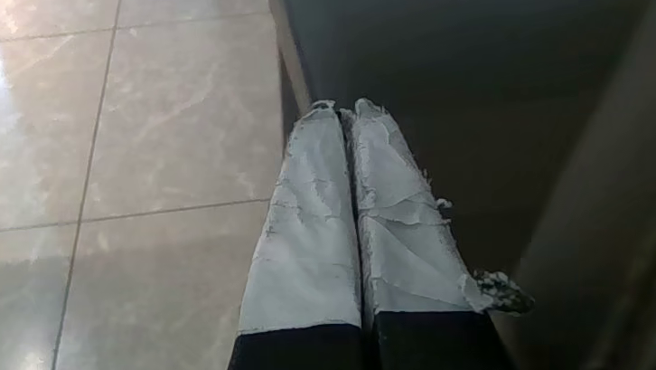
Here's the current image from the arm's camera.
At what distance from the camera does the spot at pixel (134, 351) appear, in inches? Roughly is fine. 33
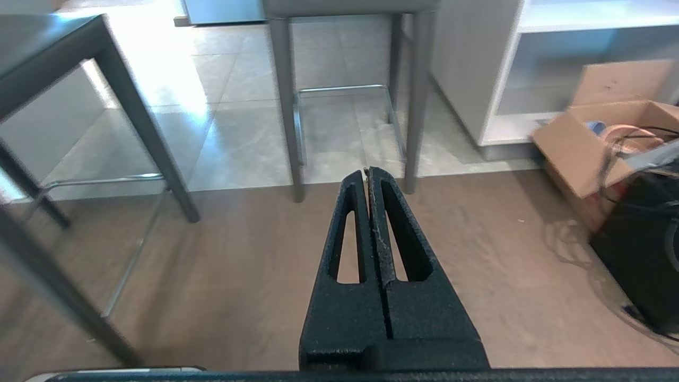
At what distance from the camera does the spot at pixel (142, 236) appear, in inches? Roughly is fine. 39
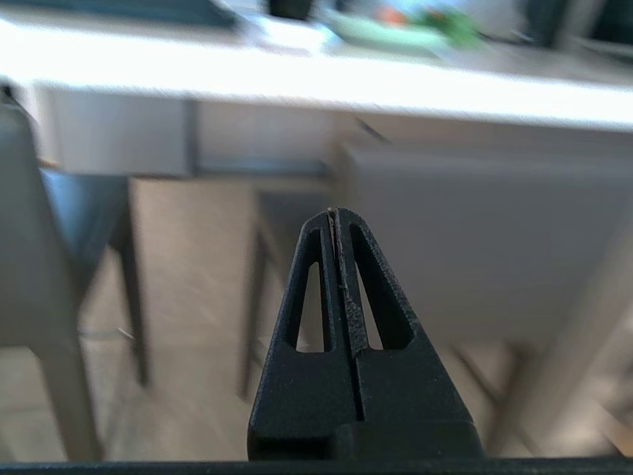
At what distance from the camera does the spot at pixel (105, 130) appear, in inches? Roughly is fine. 78
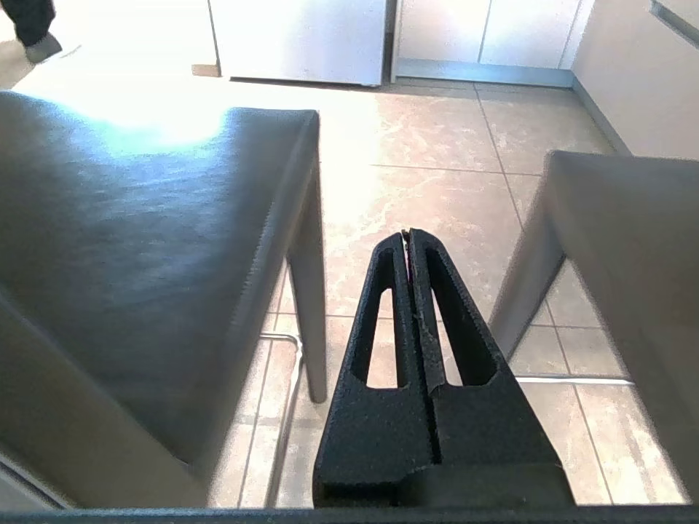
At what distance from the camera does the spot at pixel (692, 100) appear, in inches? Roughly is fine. 45
